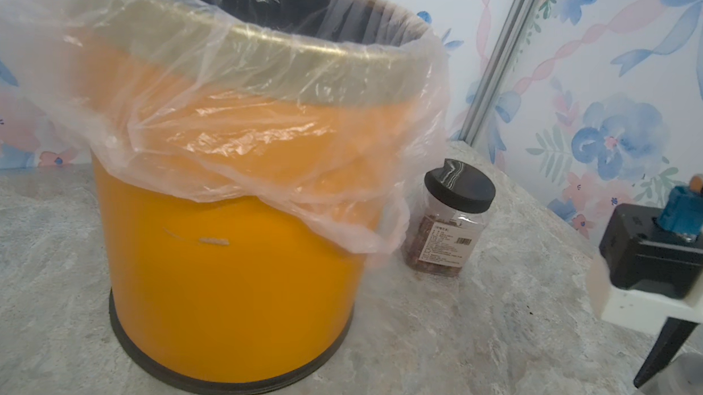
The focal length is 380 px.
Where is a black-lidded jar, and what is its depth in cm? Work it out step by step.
Location: (455, 204)
Opposite edges: (432, 273), (467, 164)
Size in the image = sqrt((467 - 432)^2 + (273 - 164)^2) = 114 px
Actual size: about 13.5 cm
Depth = focal length * actual size / size in the image = 380 * 13.5 / 114 = 45.0 cm
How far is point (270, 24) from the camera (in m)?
0.35
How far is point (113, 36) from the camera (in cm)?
15.9
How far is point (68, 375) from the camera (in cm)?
29.1
